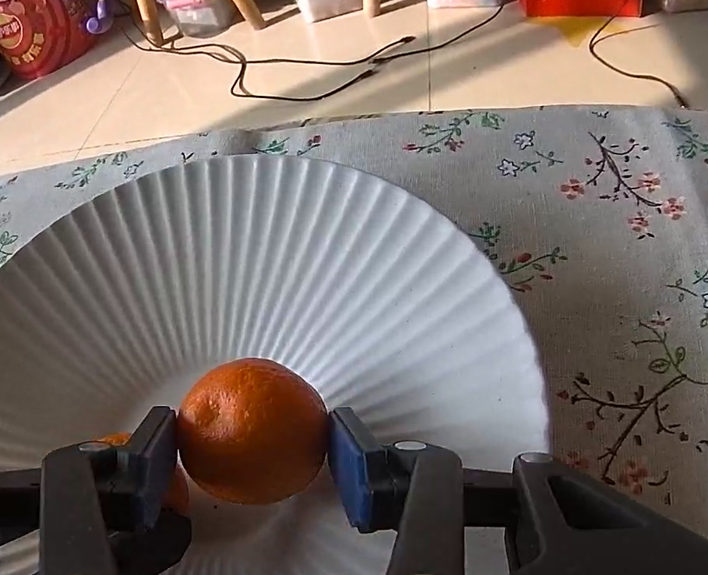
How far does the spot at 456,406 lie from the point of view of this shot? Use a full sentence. In camera coordinates, the spot at 456,406 has a depth of 6.1 inches.
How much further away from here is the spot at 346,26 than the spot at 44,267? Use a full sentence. How much farther the spot at 346,26 is than the spot at 44,267 from the camera: 30.5 inches.
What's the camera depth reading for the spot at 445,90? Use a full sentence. The distance from the camera to the spot at 445,90 comes out to 32.3 inches.
